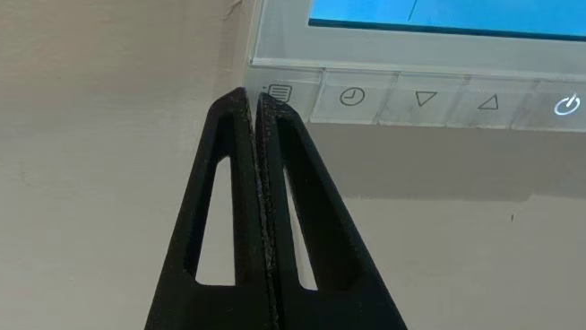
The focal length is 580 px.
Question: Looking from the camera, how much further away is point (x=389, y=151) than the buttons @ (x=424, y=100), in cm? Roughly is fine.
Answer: 3

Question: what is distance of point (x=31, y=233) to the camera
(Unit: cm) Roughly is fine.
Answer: 16

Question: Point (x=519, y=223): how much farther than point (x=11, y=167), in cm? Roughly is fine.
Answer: 5

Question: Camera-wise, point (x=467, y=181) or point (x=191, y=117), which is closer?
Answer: point (x=191, y=117)

